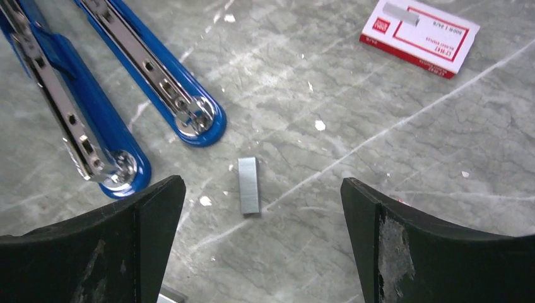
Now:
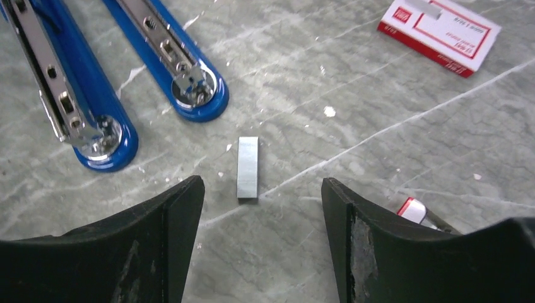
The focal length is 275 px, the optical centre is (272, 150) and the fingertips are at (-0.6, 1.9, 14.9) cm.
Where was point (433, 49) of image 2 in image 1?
[414, 55]
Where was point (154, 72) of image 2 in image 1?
[158, 106]
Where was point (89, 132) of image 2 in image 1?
[108, 169]
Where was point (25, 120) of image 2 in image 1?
[55, 160]
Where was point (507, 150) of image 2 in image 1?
[494, 146]
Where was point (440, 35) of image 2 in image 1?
[420, 41]
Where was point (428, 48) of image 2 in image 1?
[409, 55]
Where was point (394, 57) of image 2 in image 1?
[378, 65]
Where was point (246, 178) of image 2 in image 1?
[248, 195]
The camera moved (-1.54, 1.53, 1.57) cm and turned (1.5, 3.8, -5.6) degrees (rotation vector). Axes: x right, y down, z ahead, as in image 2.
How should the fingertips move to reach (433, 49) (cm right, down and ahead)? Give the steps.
Same point in image 1: (414, 55)
Lens distortion: small
With the camera's turn undone = (414, 55) rotated by (-1.5, -3.8, 5.6) degrees = (398, 79)
Shift in x = 398 − 433 = -35 px
Pixels from centre = 398 − 272 = 126 px
Depth = (focal length × move right − pixels from centre × move ahead) / shift = (275 × (-1.54) − 126 × 1.57) / (-35) = (-423.5 − 197.82) / (-35) = -621.32 / (-35) = 17.8 cm
Right of the camera ≈ 10.6 cm
Down from the camera ≈ -6.6 cm
From the fingertips = (right, down, depth) − fingertips = (10.6, -6.6, 17.8) − (-0.6, 1.9, 14.9) = (11.2, -8.5, 2.9) cm
Is that point where the fingertips would close? no
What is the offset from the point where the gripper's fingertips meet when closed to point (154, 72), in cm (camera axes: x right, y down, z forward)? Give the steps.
Same point in image 1: (158, 106)
Lens distortion: small
With the camera's turn undone = (158, 106) rotated by (-1.5, -3.8, 5.6) degrees = (141, 100)
Shift in y = 100 − 72 = 28 px
Pixels from centre = 100 − 150 = -50 px
Depth = (focal length × move down − pixels from centre × move ahead) / shift = (275 × 1.53 − (-50) × 1.57) / 28 = (420.75 − (-78.5)) / 28 = 499.25 / 28 = 17.8 cm
Right of the camera = (x − centre x) × depth / focal length = (154 − 272) × 17.8 / 275 = -7.6 cm
Down from the camera = (y − centre y) × depth / focal length = (72 − 150) × 17.8 / 275 = -5.0 cm
From the fingertips = (right, down, depth) − fingertips = (-7.6, -5.0, 17.8) − (-0.6, 1.9, 14.9) = (-7.0, -6.9, 2.9) cm
Is that point where the fingertips would close? no
